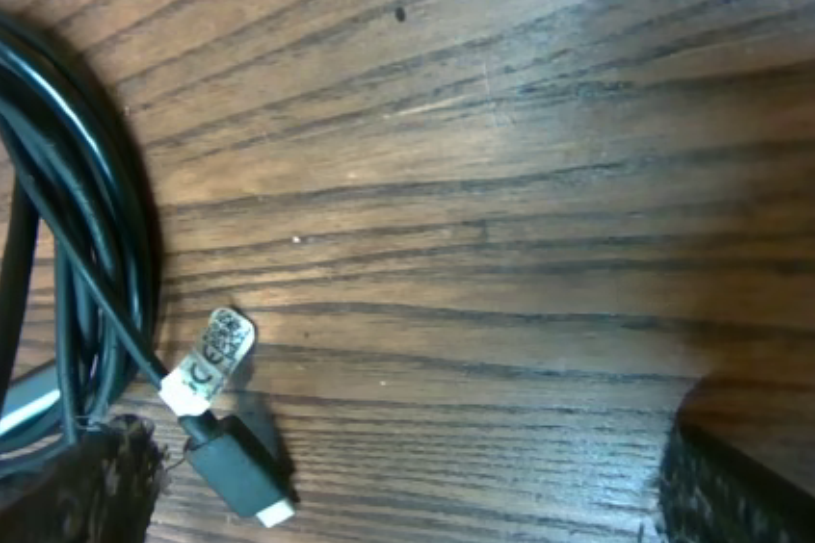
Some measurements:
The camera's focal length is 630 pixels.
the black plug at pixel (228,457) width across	13 millimetres.
